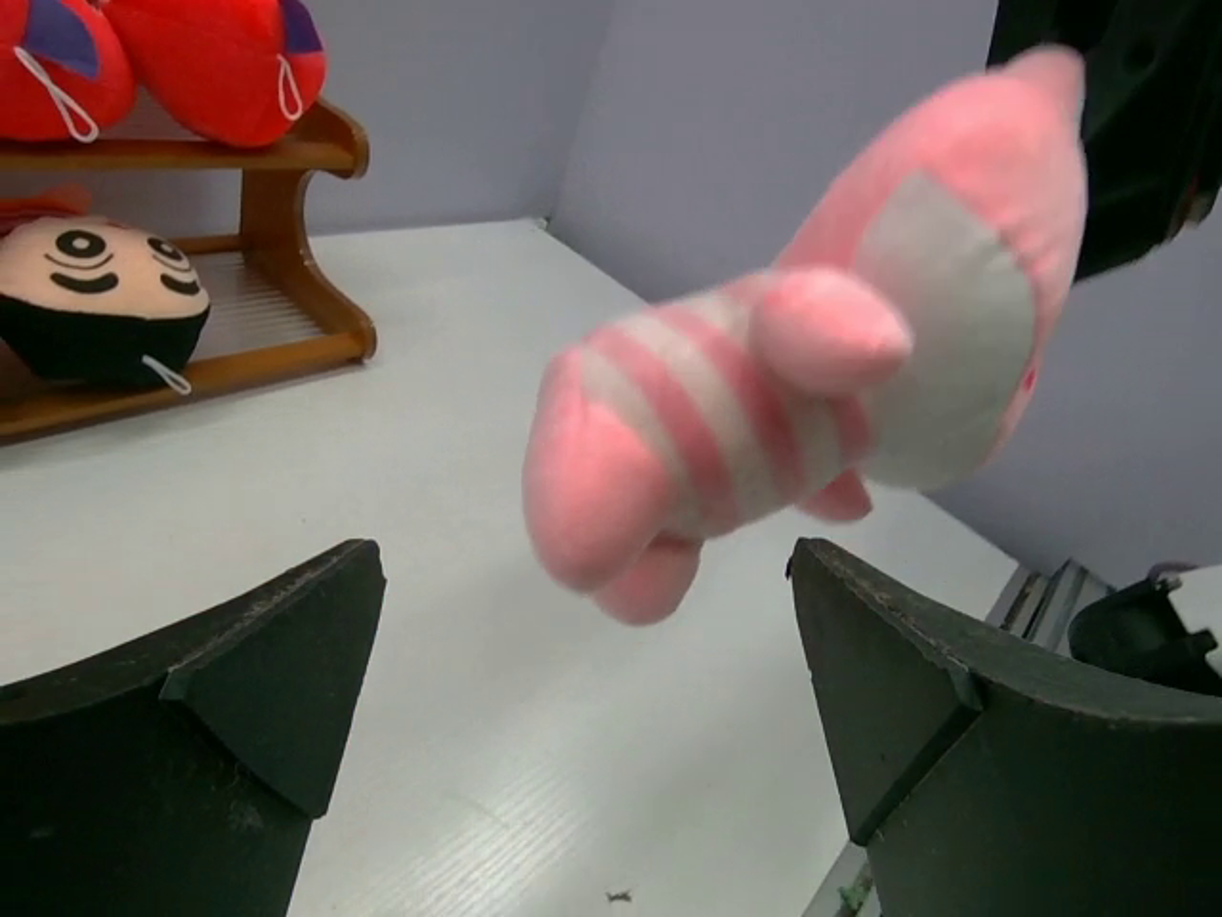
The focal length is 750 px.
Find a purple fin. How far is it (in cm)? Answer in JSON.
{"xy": [58, 37], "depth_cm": 34.2}
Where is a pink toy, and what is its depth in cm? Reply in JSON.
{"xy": [875, 358], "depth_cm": 14.8}
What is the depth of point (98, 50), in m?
0.36
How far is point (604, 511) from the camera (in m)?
0.17
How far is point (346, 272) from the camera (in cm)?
70.9
